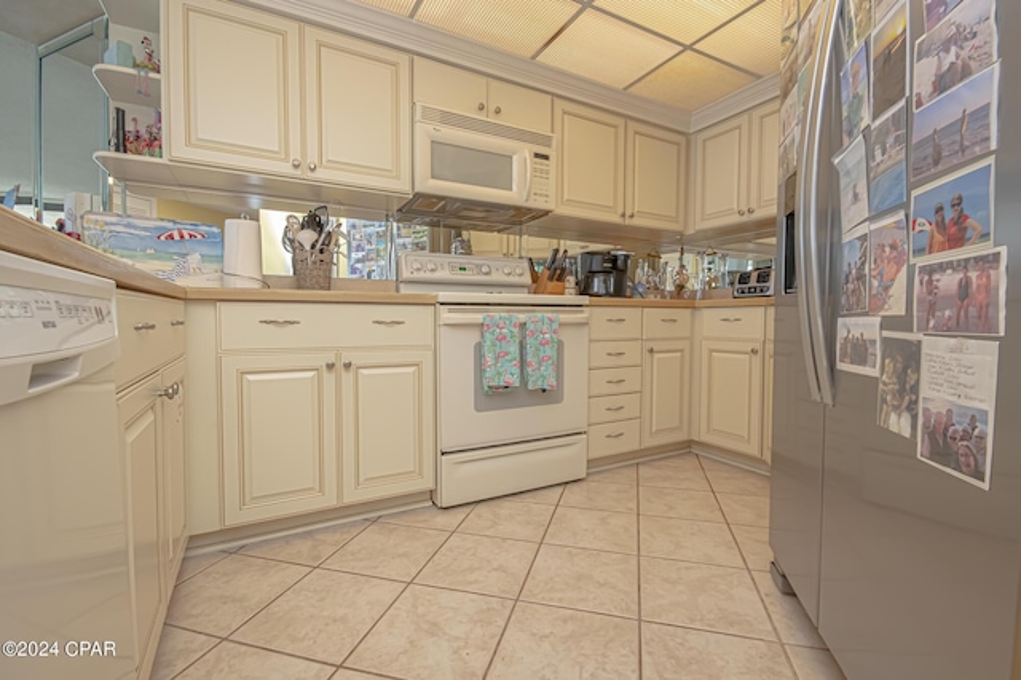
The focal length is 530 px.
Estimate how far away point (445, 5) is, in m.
2.477
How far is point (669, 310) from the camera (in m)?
3.118
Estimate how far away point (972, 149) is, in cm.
94.0
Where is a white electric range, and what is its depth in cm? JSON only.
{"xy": [509, 415], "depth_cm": 251.9}
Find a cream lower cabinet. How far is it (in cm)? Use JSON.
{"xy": [307, 407], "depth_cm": 211.0}
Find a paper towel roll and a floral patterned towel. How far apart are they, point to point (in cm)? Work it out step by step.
Paper towel roll: pixel (241, 254), depth ≈ 226.2 cm
Floral patterned towel: pixel (501, 353), depth ≈ 242.3 cm
Difference across the image ≈ 117.9 cm
Depth difference = 242.3 - 226.2 = 16.1 cm
Straight-line distance = √(difference across the image² + depth difference²) = √(117.9² + 16.1²) = 119.0 cm
